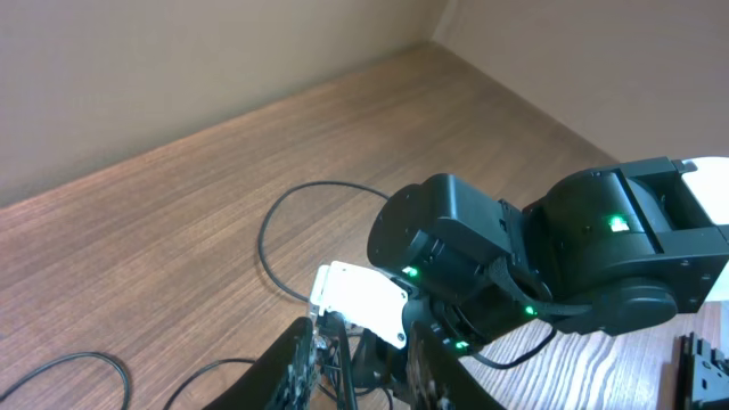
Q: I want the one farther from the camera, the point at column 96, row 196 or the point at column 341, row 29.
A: The point at column 341, row 29
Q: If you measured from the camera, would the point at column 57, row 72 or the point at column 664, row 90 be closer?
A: The point at column 57, row 72
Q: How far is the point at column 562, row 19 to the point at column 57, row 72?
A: 896 millimetres
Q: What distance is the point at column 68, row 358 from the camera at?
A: 333 millimetres
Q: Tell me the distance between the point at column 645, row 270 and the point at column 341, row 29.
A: 641 millimetres
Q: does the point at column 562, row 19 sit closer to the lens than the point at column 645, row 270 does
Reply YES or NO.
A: NO
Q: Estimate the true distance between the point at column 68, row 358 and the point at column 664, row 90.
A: 1040 millimetres
